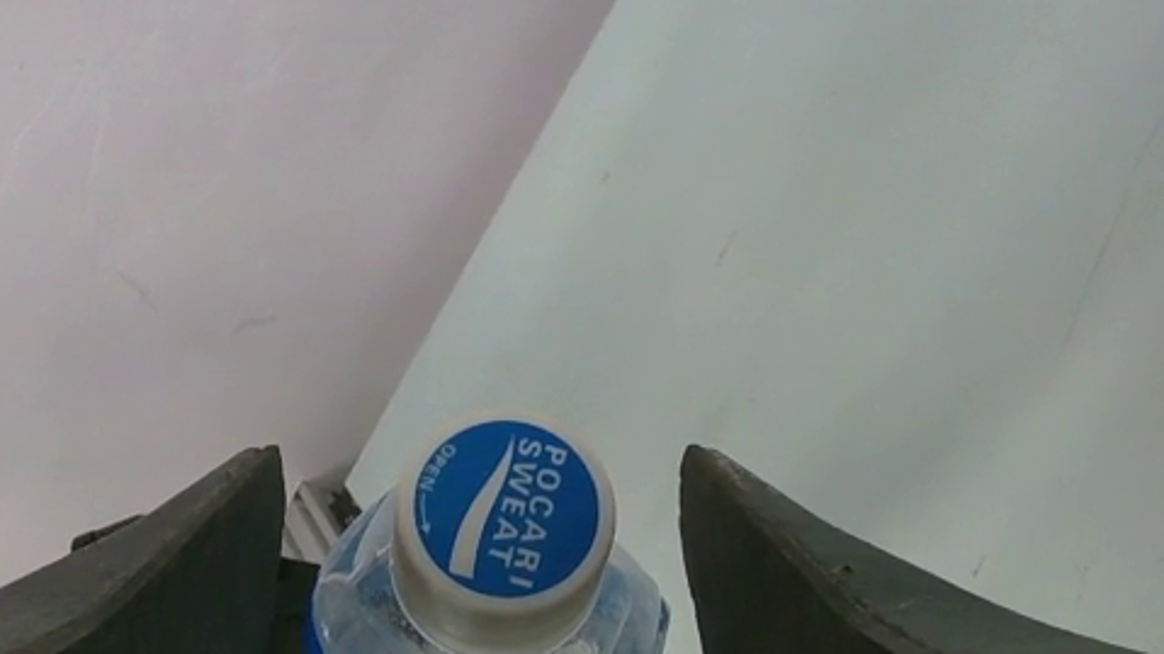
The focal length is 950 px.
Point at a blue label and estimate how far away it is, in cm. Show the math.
Pixel: (506, 499)
Edge pixels: (507, 421), (507, 596)
Apparent size = 596 - 421 = 175 px
Real size ≈ 2.8 cm
Depth = focal length · real size / apparent size = 950 · 2.8 / 175 = 15.2 cm
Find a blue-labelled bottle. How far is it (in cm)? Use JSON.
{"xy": [484, 621], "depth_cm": 15.6}
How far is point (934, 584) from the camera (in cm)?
9.1
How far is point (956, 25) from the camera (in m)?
0.508
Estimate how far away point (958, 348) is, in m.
0.448
